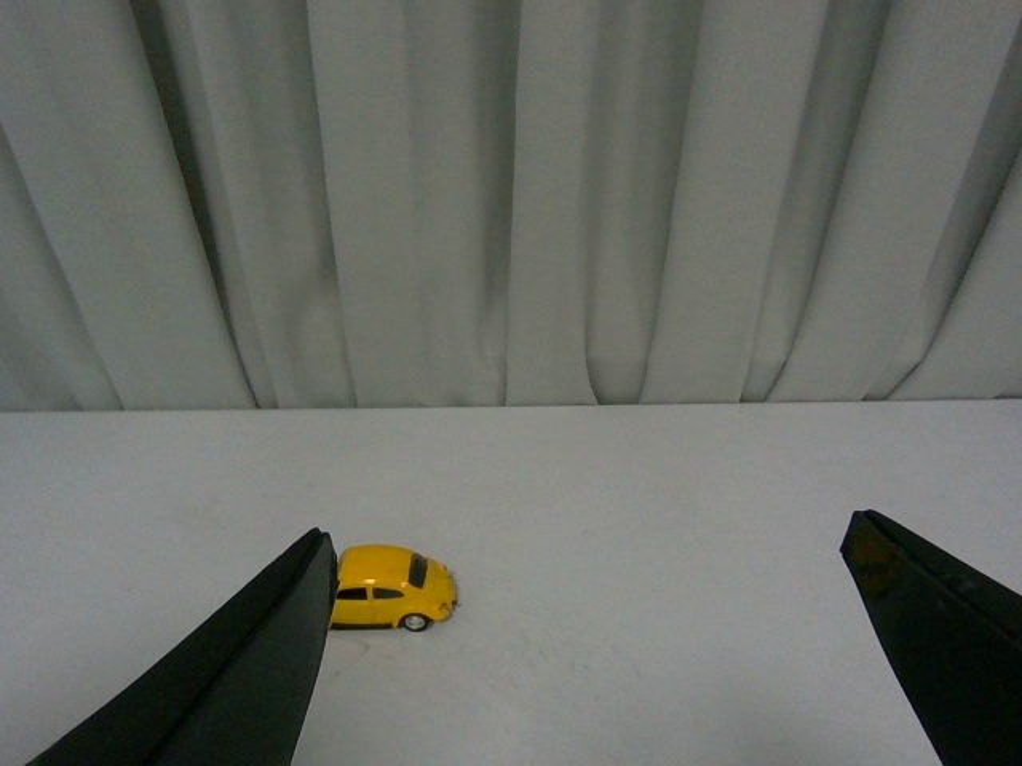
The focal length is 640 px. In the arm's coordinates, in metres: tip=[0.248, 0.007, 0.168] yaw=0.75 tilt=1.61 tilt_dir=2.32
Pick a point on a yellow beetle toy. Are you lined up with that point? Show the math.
Yellow beetle toy: pixel (392, 589)
Where the gripper would land, going straight down: below the picture
Error right in the picture ≈ -0.085 m
Error up in the picture ≈ 0.204 m
Picture right, in the arm's axes = (cos(yaw), sin(yaw)) = (cos(0.75), sin(0.75)) = (0.732, 0.682)
Picture up, in the arm's axes = (-sin(yaw), cos(yaw)) = (-0.682, 0.732)
Move = error right * picture right + error up * picture up = -0.085 * (0.732, 0.682) + 0.204 * (-0.682, 0.732) = (-0.201, 0.091) m
Target = tip + move = (0.248, 0.007) + (-0.201, 0.091) = (0.047, 0.098) m
Length of the move = sqrt((-0.201)^2 + 0.091^2) = 0.221 m
Lined up (within 0.02 m)? 0.221 >= 0.02, so no
